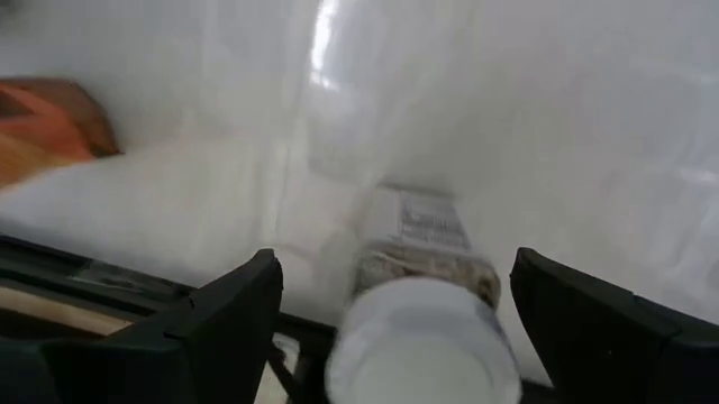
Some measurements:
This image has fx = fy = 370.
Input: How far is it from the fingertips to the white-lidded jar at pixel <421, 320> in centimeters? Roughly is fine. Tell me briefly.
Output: About 4 cm.
